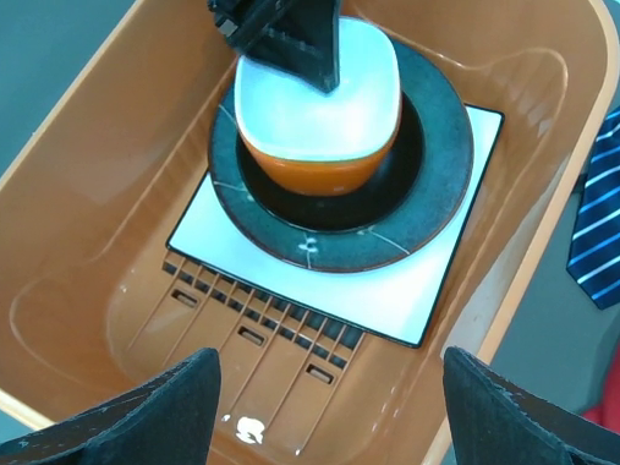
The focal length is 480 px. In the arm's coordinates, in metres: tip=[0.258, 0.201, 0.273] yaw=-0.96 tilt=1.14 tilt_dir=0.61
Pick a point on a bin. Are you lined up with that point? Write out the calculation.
Bin: at (65, 264)
Spot straight below the gripper: (328, 398)
Offset right in the picture ≈ -0.180 m
Offset up in the picture ≈ 0.082 m
Picture right, in the arm's axes = (cos(yaw), sin(yaw)) = (cos(-0.96), sin(-0.96)) = (0.574, -0.819)
Picture up, in the arm's axes = (-sin(yaw), cos(yaw)) = (0.819, 0.574)
Move = offset right * picture right + offset up * picture up = -0.180 * (0.574, -0.819) + 0.082 * (0.819, 0.574) = (-0.036, 0.194) m
Goal = tip + move = (0.258, 0.201) + (-0.036, 0.194) = (0.222, 0.395) m
Distance to move = sqrt((-0.036)^2 + 0.194^2) = 0.197 m
Lined up (within 0.02 m)? 0.197 >= 0.02, so no
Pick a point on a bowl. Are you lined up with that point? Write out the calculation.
Bowl: at (321, 142)
Spot straight below the gripper: (328, 398)
Offset right in the picture ≈ -0.007 m
Offset up in the picture ≈ 0.160 m
Picture right, in the arm's axes = (cos(yaw), sin(yaw)) = (cos(-0.96), sin(-0.96)) = (0.574, -0.819)
Picture up, in the arm's axes = (-sin(yaw), cos(yaw)) = (0.819, 0.574)
Move = offset right * picture right + offset up * picture up = -0.007 * (0.574, -0.819) + 0.160 * (0.819, 0.574) = (0.127, 0.098) m
Goal = tip + move = (0.258, 0.201) + (0.127, 0.098) = (0.385, 0.299) m
Distance to move = sqrt(0.127^2 + 0.098^2) = 0.160 m
Lined up (within 0.02 m)? 0.160 >= 0.02, so no
